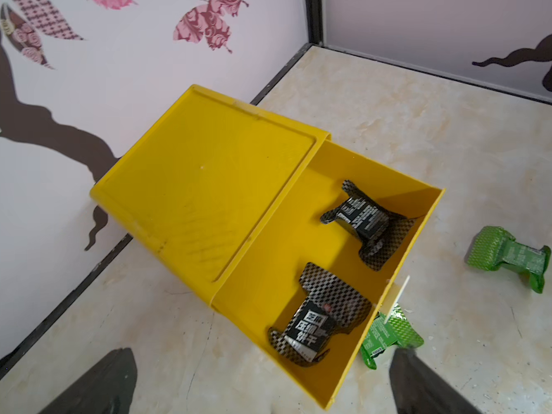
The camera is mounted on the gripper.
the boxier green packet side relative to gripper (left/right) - Right
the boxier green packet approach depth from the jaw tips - 19.0 cm
